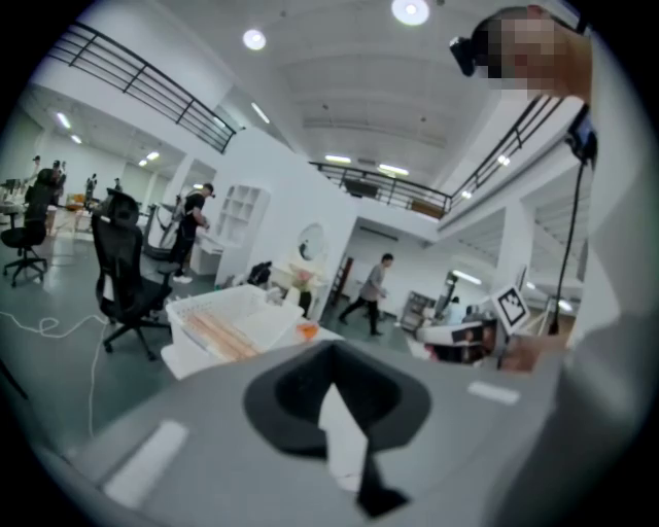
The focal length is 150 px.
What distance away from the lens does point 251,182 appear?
2796mm

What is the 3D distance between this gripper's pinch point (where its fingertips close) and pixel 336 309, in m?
3.601

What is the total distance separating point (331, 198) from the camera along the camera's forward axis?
2387 mm

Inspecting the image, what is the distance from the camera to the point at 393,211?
11.139 ft

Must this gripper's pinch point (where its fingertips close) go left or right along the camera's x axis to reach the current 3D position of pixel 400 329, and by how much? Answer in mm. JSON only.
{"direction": "right", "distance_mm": 1775}

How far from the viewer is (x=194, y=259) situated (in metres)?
2.393

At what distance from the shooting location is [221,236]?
8.747 feet

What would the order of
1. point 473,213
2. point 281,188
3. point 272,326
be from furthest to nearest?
point 281,188, point 473,213, point 272,326

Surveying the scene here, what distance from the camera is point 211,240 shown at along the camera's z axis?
2262 mm

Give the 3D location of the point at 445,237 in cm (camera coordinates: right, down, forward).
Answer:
(234.5, -56.6, 275.8)

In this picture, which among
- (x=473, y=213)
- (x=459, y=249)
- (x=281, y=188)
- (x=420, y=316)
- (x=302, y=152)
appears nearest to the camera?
(x=473, y=213)

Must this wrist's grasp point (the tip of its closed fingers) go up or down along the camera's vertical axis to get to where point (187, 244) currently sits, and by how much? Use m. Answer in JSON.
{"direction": "up", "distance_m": 0.354}

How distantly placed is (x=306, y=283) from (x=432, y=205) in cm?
404.5

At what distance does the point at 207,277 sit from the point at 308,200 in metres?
2.321

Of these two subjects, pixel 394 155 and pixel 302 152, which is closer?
pixel 394 155

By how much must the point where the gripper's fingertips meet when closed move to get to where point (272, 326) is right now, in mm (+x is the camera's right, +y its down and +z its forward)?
(-240, 191, 453)

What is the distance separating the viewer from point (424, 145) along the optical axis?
12.502 feet

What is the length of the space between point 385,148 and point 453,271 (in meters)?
4.768

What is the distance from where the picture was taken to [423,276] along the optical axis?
4191 mm

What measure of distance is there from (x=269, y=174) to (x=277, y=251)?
5.238ft

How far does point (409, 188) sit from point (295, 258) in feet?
11.717

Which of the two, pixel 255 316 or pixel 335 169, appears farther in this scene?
pixel 335 169

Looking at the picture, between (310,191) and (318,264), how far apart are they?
123.9 centimetres

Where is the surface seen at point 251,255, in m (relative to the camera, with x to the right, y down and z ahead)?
(-1.485, -0.165, 2.701)

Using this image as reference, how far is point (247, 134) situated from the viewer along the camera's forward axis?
296.8 centimetres

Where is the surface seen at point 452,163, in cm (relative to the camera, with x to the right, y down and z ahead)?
(344.8, -290.2, 327.8)

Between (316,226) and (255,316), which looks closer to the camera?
(255,316)
